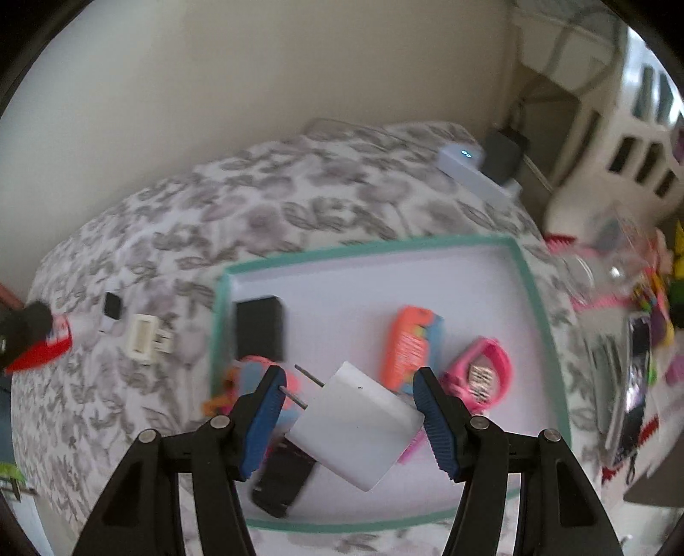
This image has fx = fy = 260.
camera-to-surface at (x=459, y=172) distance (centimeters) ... 29
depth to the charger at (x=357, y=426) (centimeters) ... 10
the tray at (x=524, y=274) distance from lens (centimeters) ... 22
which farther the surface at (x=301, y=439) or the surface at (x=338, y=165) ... surface at (x=338, y=165)
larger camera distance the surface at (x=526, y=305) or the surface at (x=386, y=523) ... surface at (x=526, y=305)
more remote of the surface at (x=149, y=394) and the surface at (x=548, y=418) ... surface at (x=149, y=394)
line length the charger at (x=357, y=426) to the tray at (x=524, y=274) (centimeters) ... 22
